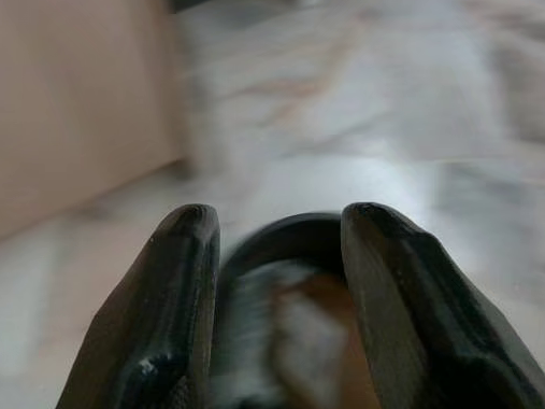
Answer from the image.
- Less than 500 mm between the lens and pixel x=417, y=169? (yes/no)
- no
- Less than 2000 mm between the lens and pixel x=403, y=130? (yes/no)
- yes
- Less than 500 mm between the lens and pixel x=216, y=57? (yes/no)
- no
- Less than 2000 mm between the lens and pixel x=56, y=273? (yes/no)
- yes
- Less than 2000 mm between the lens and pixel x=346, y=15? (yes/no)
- yes
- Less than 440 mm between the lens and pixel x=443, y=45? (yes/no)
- no
